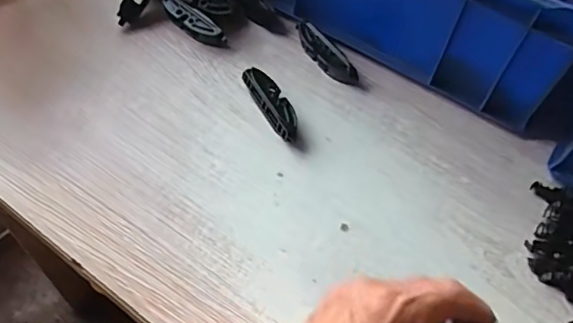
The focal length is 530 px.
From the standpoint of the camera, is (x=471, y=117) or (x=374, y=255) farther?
(x=471, y=117)

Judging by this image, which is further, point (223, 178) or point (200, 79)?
point (200, 79)

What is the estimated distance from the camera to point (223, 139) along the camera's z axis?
42.9cm

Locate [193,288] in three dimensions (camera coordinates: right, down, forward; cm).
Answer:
(-6.3, 8.6, 35.7)

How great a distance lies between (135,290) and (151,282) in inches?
0.45

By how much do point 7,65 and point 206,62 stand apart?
178mm

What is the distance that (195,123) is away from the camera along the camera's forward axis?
17.12 inches

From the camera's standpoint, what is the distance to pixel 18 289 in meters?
1.130

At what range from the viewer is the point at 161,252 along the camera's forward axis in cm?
37.1

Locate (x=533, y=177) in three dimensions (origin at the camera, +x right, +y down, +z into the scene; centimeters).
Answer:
(19.9, 1.3, 42.5)

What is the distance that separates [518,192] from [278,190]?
0.627 ft

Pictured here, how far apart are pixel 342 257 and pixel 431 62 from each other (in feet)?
0.617

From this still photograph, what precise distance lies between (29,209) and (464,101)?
360mm

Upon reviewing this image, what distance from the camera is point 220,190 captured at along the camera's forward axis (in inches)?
15.88

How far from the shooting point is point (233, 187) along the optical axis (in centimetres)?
40.6

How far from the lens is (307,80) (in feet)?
1.537

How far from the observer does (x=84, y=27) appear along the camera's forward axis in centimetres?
50.1

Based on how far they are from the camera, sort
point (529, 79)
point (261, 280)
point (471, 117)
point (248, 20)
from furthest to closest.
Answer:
1. point (248, 20)
2. point (471, 117)
3. point (529, 79)
4. point (261, 280)

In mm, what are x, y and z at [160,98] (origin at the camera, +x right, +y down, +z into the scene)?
(-107, -54, 444)

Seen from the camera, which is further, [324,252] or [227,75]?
[227,75]

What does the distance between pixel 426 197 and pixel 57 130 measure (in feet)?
0.989

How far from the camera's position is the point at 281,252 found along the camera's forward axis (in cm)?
38.0

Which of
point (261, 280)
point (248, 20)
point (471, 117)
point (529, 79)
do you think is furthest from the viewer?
point (248, 20)
